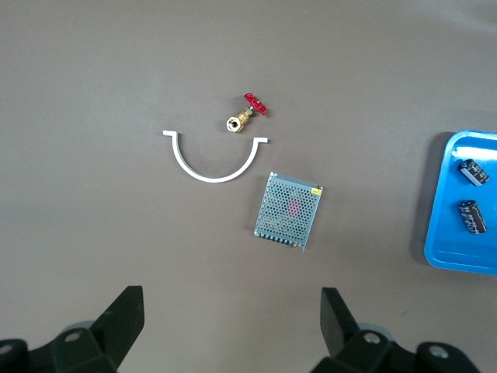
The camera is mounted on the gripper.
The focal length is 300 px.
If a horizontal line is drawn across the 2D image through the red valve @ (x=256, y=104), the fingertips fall below it.
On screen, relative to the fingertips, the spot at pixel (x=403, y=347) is lower.
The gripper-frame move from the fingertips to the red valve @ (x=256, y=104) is 20 mm to the right, 181 mm up and 389 mm forward.
